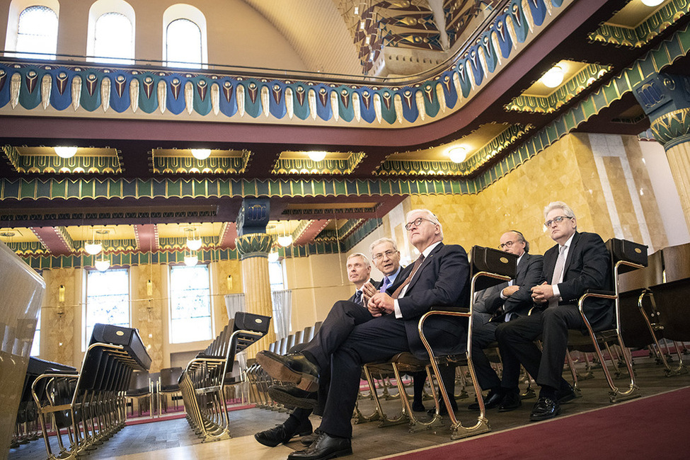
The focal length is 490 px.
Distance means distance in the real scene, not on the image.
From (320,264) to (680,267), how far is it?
41.9 feet

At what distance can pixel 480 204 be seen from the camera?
11.4 metres

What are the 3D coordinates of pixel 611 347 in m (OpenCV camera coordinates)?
(3.00, 1.33, 5.49)

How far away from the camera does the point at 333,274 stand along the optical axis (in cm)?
1636

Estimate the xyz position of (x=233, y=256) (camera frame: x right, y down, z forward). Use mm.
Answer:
(-3639, 869, 15969)

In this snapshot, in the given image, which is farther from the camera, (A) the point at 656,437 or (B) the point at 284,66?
(B) the point at 284,66

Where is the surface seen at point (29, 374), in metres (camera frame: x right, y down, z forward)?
(-2.62, 1.20, 4.05)

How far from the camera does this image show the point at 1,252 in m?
1.31

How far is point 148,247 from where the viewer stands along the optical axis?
15.0m

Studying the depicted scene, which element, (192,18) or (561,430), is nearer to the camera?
(561,430)

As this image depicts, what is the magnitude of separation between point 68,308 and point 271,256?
19.7 ft

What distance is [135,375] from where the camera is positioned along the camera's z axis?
11.1 metres

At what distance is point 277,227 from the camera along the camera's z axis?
1494 centimetres

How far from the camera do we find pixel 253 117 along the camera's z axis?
864 centimetres

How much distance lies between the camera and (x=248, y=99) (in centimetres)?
871

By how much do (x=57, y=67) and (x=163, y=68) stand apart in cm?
162

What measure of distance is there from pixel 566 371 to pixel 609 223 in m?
3.75

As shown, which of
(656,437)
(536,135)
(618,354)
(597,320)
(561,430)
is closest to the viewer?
(656,437)

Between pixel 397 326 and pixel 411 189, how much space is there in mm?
8691

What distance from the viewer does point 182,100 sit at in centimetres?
834

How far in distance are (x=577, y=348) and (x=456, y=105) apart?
6.39m

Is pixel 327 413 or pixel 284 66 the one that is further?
pixel 284 66

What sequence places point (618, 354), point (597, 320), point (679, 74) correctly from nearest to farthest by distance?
point (597, 320)
point (618, 354)
point (679, 74)
